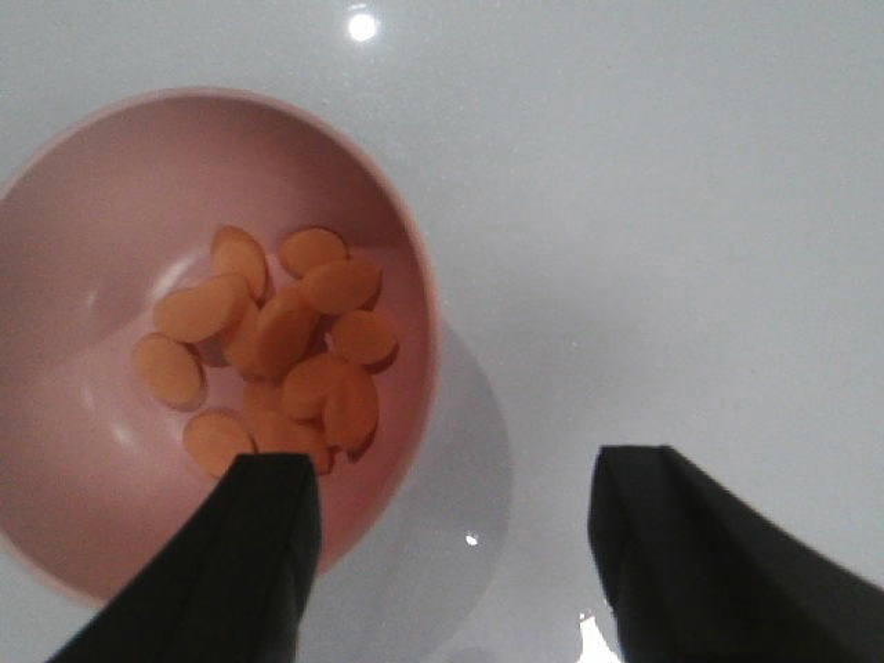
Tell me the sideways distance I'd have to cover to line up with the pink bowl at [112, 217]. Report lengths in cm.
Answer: left by 9.9 cm
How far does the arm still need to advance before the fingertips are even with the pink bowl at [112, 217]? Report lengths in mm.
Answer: approximately 98 mm
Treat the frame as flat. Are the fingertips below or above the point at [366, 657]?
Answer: above
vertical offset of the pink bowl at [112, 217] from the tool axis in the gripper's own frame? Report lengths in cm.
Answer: up by 2.8 cm
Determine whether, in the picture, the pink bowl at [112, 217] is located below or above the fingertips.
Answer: above
